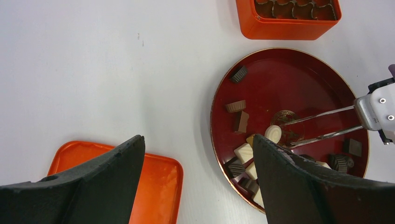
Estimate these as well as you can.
| left/right shift for the red plate at (298, 71) | right by 20 centimetres |
| the round tan emblem at (287, 127) camera range | 37 centimetres |
| fingertips to the red plate at (298, 71) along approach axis | 23 centimetres |
| end effector lateral offset to the round tan emblem at (287, 127) | right by 16 centimetres |
